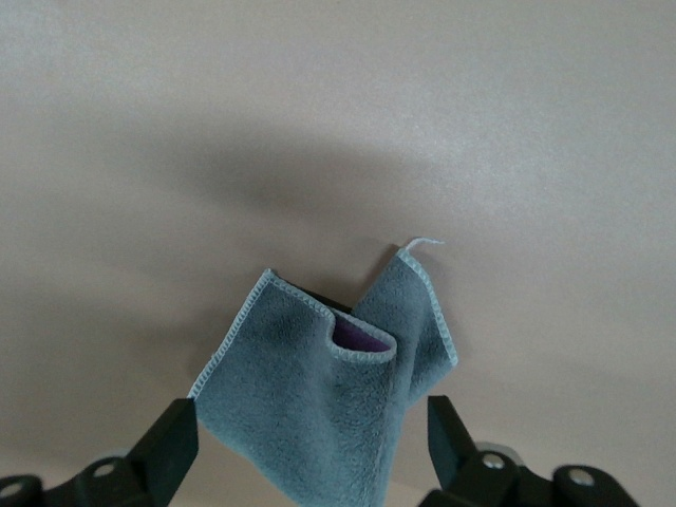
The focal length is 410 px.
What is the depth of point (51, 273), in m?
0.260
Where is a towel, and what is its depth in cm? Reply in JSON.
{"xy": [308, 386], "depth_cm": 22.0}
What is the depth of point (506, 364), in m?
0.246
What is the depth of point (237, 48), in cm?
22.0
